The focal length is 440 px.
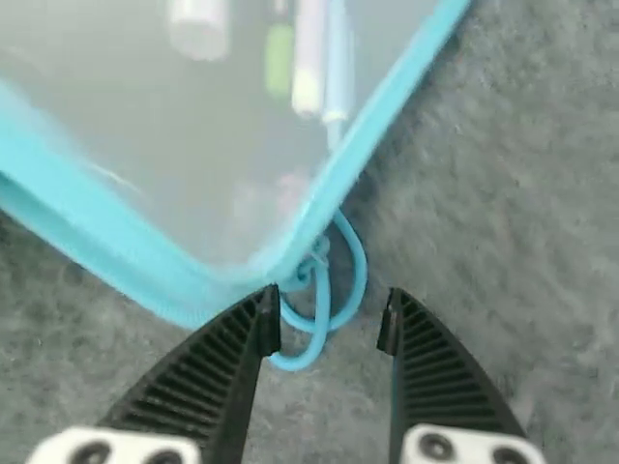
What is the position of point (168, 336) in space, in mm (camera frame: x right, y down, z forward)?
(-58, 47, 187)

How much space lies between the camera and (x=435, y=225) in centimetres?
20.5

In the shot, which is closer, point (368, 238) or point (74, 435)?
point (74, 435)

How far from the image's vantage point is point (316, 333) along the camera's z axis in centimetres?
19.0

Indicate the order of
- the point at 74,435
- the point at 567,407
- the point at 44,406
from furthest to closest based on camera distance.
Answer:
the point at 567,407, the point at 44,406, the point at 74,435

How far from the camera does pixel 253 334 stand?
113 millimetres

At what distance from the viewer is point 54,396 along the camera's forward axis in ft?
0.591

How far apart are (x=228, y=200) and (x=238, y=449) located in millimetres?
116

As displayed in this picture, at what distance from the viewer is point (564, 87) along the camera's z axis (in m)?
0.214

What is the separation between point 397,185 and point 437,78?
54 millimetres

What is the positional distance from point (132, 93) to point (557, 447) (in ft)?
0.828

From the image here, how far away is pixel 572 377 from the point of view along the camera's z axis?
0.207 meters

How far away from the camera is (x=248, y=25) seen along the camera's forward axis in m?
0.201

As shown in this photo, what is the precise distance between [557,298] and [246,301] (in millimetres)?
161

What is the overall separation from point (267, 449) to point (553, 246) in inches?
6.33

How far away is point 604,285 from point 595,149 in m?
0.066

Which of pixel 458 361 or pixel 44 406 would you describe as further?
pixel 44 406

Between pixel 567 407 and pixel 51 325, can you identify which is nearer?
pixel 51 325

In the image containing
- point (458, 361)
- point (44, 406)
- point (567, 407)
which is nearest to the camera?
point (458, 361)

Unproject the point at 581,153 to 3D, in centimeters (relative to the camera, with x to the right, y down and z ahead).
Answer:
(13.4, -3.6, 21.3)

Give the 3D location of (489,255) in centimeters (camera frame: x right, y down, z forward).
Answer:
(8.7, 1.4, 20.7)

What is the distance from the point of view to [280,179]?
0.648ft

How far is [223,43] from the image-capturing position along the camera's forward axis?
0.654ft
